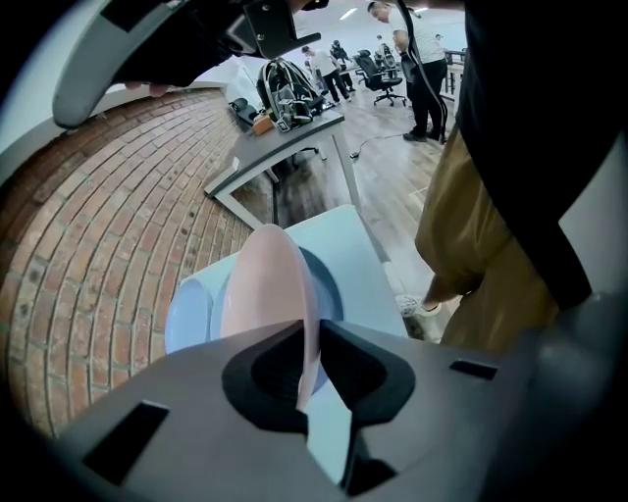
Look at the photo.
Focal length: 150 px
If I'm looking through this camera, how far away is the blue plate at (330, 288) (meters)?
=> 0.200 meters
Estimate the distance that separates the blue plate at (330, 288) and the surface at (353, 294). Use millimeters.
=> 34 millimeters
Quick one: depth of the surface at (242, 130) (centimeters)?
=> 147.6 centimeters
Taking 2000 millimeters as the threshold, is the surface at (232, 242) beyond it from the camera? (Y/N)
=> N
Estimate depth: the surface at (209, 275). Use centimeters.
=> 35.9 centimeters
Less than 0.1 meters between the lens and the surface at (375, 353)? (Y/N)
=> Y
